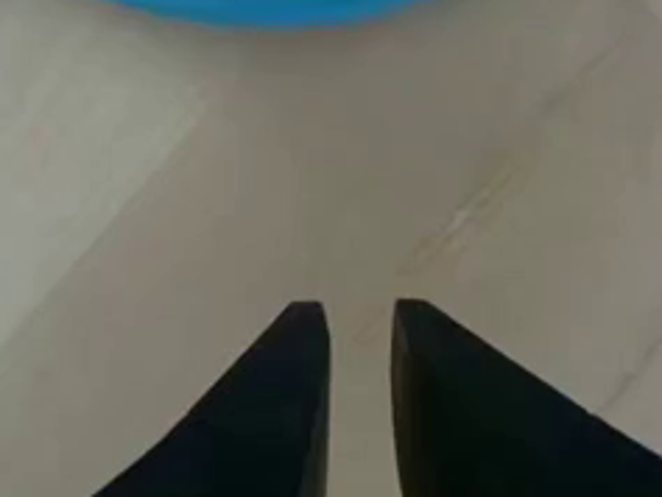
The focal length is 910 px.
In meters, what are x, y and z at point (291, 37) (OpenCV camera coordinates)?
(-0.008, -0.039, 0.166)

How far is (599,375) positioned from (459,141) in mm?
53

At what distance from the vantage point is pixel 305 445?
0.071 meters

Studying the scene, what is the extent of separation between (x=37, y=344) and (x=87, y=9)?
6.5 cm

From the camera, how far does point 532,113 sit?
0.563ft

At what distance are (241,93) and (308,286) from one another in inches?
1.52

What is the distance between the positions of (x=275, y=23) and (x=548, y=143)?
58mm

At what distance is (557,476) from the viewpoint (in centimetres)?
6.7

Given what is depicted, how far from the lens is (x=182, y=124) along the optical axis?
0.548 feet

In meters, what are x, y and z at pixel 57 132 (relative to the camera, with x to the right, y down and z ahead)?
(-0.052, -0.022, 0.166)

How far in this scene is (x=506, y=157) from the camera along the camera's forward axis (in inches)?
6.80

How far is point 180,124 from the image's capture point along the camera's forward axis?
0.548ft

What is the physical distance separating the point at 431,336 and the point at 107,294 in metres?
0.092

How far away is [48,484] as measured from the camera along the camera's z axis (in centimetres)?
17.7

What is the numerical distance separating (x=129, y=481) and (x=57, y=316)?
0.372 ft

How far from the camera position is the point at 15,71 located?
16.3 centimetres

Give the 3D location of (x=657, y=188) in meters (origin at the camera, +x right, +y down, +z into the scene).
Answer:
(0.061, -0.012, 0.176)

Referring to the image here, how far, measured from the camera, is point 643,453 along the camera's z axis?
0.235ft
